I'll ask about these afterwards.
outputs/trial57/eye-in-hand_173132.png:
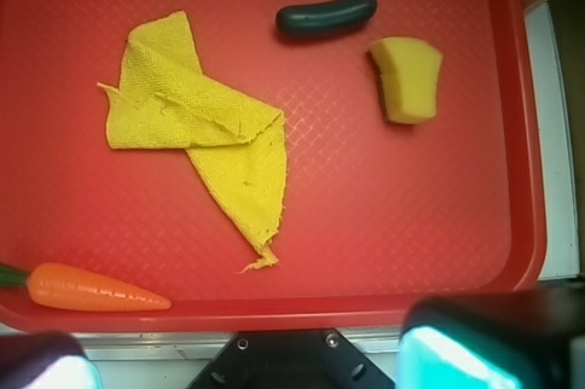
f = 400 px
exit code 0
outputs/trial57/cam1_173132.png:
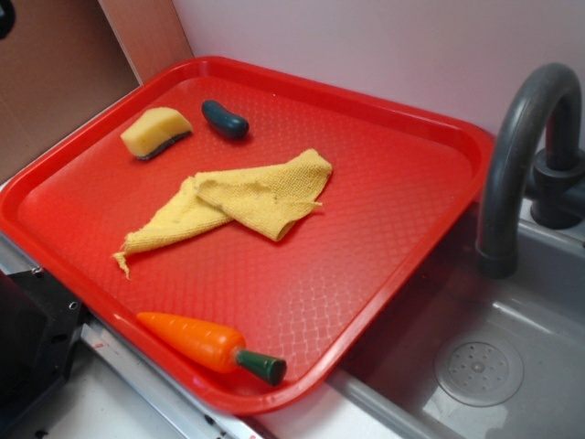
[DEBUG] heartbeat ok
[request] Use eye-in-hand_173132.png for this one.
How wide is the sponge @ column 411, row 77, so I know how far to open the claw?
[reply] 1.5 in
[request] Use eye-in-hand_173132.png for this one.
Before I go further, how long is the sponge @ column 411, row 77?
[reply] 2.3 in
